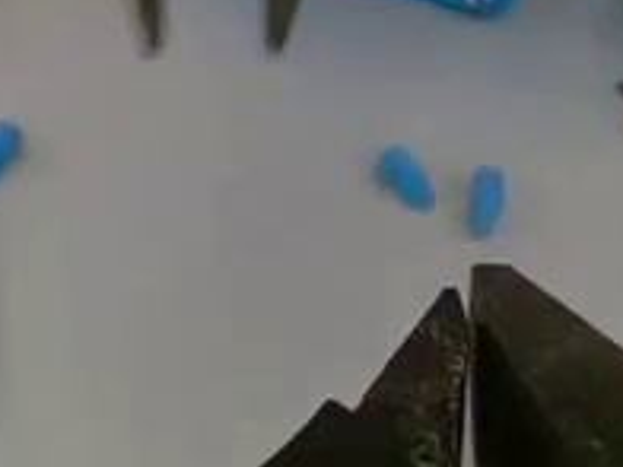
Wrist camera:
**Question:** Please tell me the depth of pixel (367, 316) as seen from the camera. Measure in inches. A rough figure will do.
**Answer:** From where the picture was taken, pixel (367, 316) is about 14 in away.

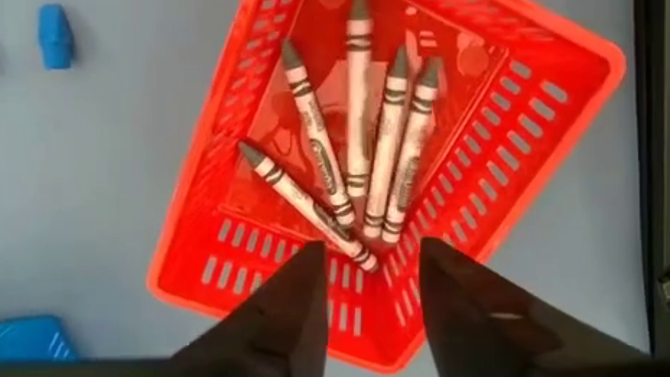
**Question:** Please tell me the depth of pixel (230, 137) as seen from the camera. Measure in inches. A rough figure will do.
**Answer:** From where the picture was taken, pixel (230, 137) is about 7 in away.

